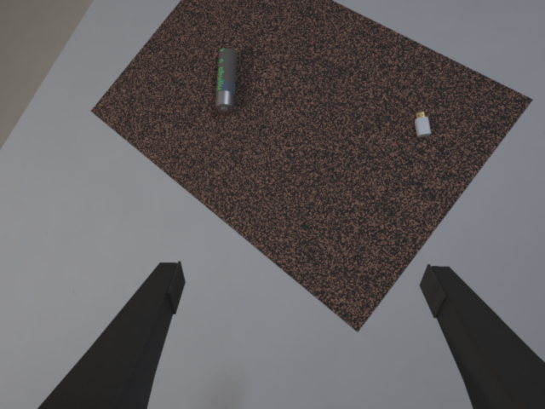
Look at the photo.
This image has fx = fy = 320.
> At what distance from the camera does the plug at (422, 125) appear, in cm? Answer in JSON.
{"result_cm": 32.0}
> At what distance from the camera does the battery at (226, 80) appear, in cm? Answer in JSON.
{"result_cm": 36.1}
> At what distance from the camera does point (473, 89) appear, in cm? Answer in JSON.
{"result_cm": 32.4}
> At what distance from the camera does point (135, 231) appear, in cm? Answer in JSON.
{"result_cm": 37.0}
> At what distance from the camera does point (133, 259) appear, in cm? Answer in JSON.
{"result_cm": 36.3}
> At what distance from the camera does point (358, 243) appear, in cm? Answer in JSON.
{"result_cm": 31.7}
